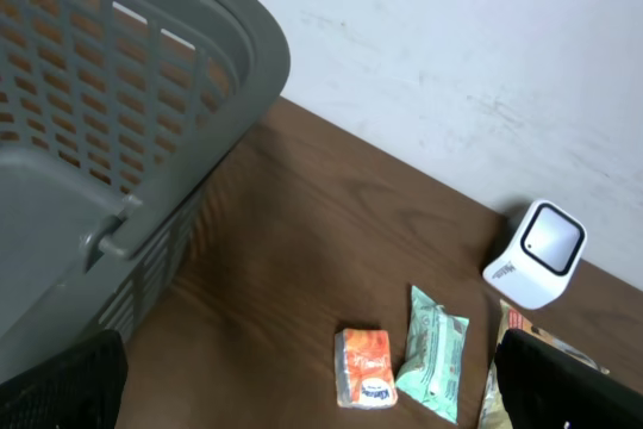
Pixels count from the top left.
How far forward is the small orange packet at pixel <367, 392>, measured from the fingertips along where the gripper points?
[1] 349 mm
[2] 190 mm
2
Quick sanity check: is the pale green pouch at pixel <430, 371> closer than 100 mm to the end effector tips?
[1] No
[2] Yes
1
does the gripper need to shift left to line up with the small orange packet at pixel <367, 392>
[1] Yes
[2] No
2
